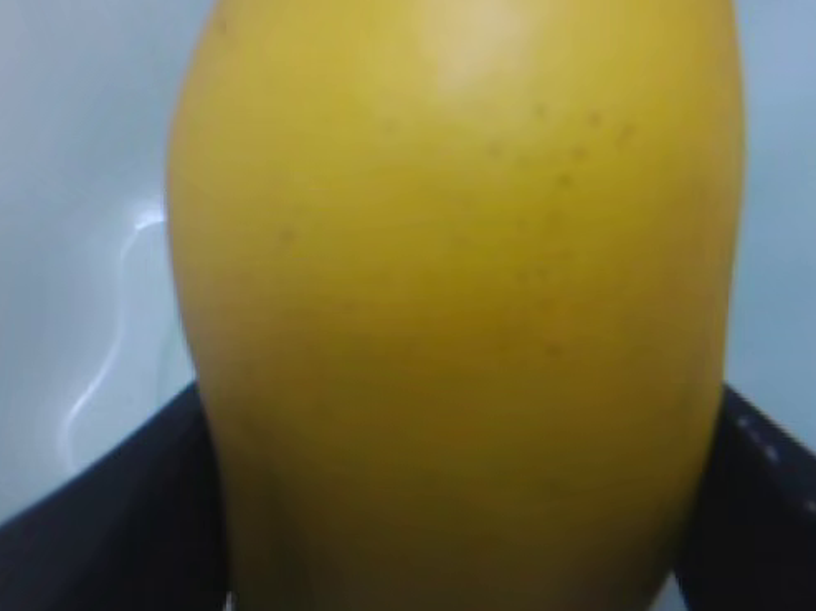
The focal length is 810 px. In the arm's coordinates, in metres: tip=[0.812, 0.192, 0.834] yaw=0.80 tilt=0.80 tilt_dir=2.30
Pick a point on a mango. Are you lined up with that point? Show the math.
Mango: at (464, 251)
Where the gripper would land if lowered straight down: (453, 419)
Gap right in the picture ≈ -0.004 m
Gap up in the picture ≈ 0.003 m
Picture right, in the arm's axes = (cos(yaw), sin(yaw)) = (cos(0.80), sin(0.80)) = (0.697, 0.717)
Picture up, in the arm's axes = (-sin(yaw), cos(yaw)) = (-0.717, 0.697)
Move = gap right × picture right + gap up × picture up = -0.004 × (0.697, 0.717) + 0.003 × (-0.717, 0.697) = (-0.005, -0.001) m
Target = tip + move = (0.812, 0.192) + (-0.005, -0.001) = (0.807, 0.191) m
Distance to move = √((-0.005)² + (-0.001)²) = 0.005 m
Lined up (within 0.02 m)? 0.005 < 0.02, so yes
